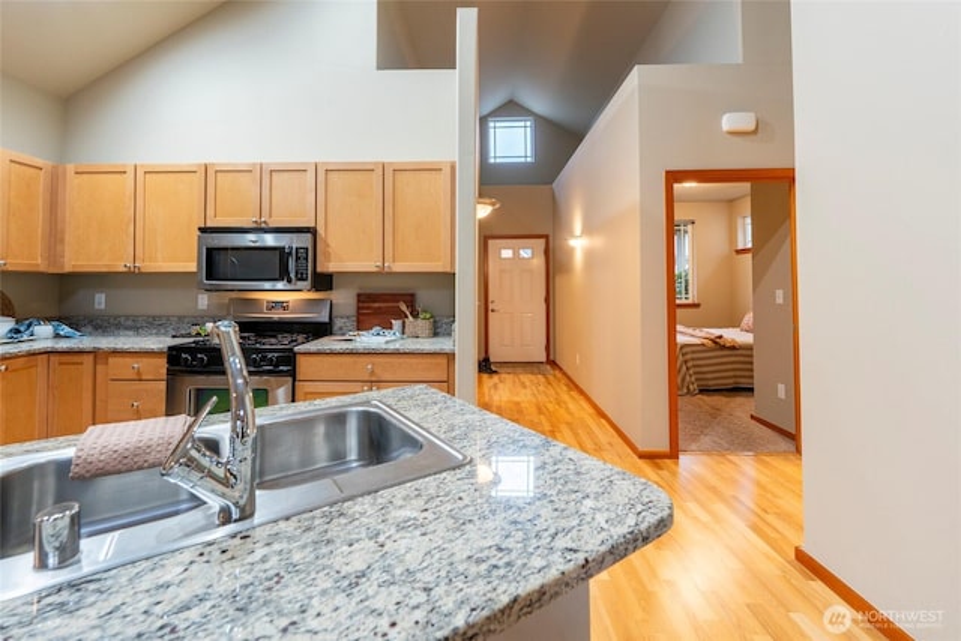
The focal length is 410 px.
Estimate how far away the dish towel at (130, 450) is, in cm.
69.2
